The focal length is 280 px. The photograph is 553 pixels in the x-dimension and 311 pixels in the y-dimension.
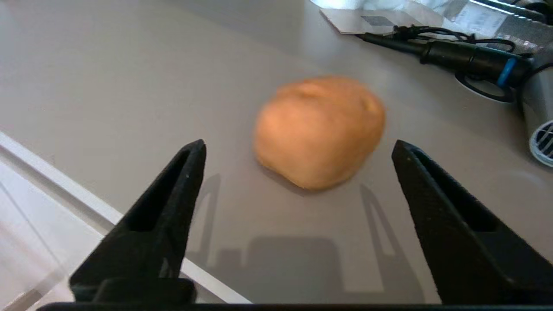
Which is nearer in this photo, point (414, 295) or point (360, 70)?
point (414, 295)

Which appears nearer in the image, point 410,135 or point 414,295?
point 414,295

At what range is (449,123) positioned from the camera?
213mm

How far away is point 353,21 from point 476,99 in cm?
15.4

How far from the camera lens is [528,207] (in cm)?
16.4

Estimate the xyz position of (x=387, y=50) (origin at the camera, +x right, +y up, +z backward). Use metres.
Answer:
(0.116, 0.107, -0.286)

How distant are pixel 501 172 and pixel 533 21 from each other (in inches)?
9.80

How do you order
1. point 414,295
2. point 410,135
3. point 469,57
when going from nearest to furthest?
point 414,295
point 410,135
point 469,57

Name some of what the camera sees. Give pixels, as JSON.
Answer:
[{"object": "oblong tan-brown potato", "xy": [319, 130]}, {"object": "coiled cable", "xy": [488, 41]}, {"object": "matte beige countertop", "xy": [108, 86]}]

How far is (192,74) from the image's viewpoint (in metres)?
0.202

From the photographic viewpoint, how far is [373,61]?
0.863 feet

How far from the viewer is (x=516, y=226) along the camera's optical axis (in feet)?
0.507

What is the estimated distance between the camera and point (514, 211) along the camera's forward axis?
0.526 ft

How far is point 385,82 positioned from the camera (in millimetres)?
239

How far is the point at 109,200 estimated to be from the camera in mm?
126

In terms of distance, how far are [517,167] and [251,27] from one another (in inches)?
9.51

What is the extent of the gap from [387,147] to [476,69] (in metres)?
0.173

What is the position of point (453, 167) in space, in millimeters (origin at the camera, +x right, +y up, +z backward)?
(116, -8, -179)
